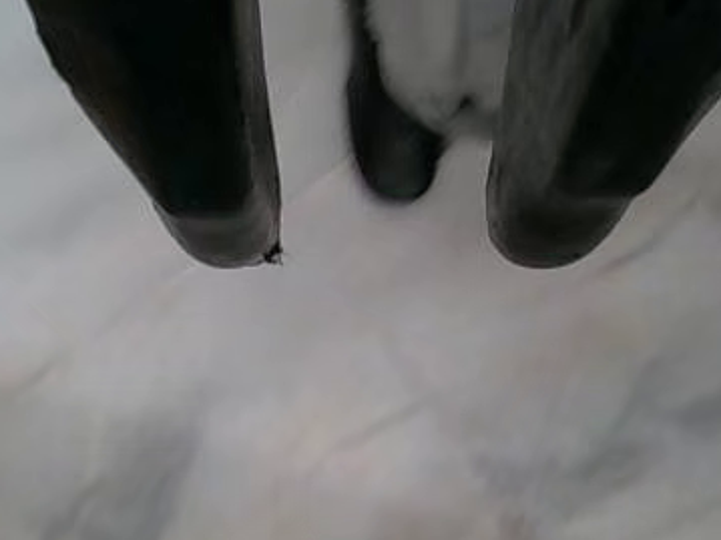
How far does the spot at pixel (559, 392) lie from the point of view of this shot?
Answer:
Its depth is about 64.5 centimeters.
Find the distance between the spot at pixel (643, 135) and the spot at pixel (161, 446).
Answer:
I'd say 58.9 centimeters.
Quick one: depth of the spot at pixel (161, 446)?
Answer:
61.9 centimeters, roughly.
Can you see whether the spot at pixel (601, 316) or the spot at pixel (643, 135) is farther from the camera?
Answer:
Farther: the spot at pixel (601, 316)
